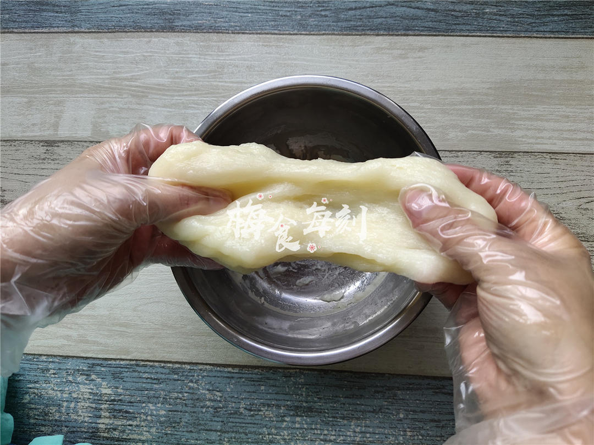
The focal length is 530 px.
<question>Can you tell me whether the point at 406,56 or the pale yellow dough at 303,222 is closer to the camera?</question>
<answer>pale yellow dough at 303,222</answer>
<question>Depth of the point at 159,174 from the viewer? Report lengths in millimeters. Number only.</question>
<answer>375</answer>
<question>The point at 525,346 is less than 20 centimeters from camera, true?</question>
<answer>no</answer>
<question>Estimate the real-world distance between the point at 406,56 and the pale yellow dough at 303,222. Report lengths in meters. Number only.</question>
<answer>0.223</answer>
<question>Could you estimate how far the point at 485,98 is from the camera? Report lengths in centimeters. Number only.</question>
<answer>49.7</answer>
